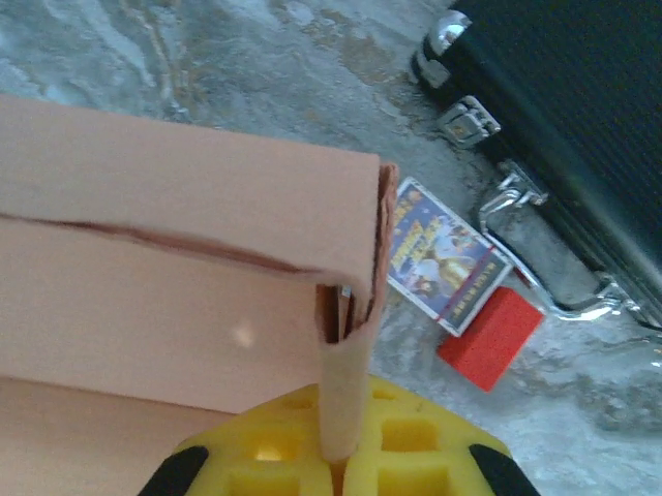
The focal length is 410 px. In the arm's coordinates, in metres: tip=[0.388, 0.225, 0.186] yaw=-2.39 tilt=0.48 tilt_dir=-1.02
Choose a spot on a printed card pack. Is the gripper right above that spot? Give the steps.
Printed card pack: pixel (445, 253)
Spot straight below the gripper: (308, 310)
Error right in the image ≈ 0.084 m
Error up in the image ≈ 0.036 m
Image right, in the arm's axes = (cos(yaw), sin(yaw)) = (cos(-2.39), sin(-2.39)) = (-0.731, -0.683)
Image up, in the arm's axes = (-sin(yaw), cos(yaw)) = (0.683, -0.731)
Move = error right × image right + error up × image up = 0.084 × (-0.731, -0.683) + 0.036 × (0.683, -0.731) = (-0.037, -0.084) m
Goal = tip + move = (0.388, 0.225) + (-0.037, -0.084) = (0.351, 0.141) m
Distance to move = √((-0.037)² + (-0.084)²) = 0.092 m
Lined up (within 0.02 m)? 0.092 ≥ 0.02, so no
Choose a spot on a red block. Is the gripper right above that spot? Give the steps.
Red block: pixel (490, 336)
Spot straight below the gripper: (308, 310)
Error right in the image ≈ 0.109 m
Error up in the image ≈ -0.015 m
Image right, in the arm's axes = (cos(yaw), sin(yaw)) = (cos(-2.39), sin(-2.39)) = (-0.731, -0.683)
Image up, in the arm's axes = (-sin(yaw), cos(yaw)) = (0.683, -0.731)
Move = error right × image right + error up × image up = 0.109 × (-0.731, -0.683) + (-0.015) × (0.683, -0.731) = (-0.090, -0.063) m
Goal = tip + move = (0.388, 0.225) + (-0.090, -0.063) = (0.298, 0.162) m
Distance to move = √((-0.090)² + (-0.063)²) = 0.110 m
Lined up (within 0.02 m)? 0.110 ≥ 0.02, so no
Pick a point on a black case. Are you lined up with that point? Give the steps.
Black case: pixel (579, 114)
Spot straight below the gripper: (308, 310)
Error right in the image ≈ 0.141 m
Error up in the image ≈ 0.107 m
Image right, in the arm's axes = (cos(yaw), sin(yaw)) = (cos(-2.39), sin(-2.39)) = (-0.731, -0.683)
Image up, in the arm's axes = (-sin(yaw), cos(yaw)) = (0.683, -0.731)
Move = error right × image right + error up × image up = 0.141 × (-0.731, -0.683) + 0.107 × (0.683, -0.731) = (-0.030, -0.175) m
Goal = tip + move = (0.388, 0.225) + (-0.030, -0.175) = (0.358, 0.050) m
Distance to move = √((-0.030)² + (-0.175)²) = 0.178 m
Lined up (within 0.02 m)? 0.178 ≥ 0.02, so no
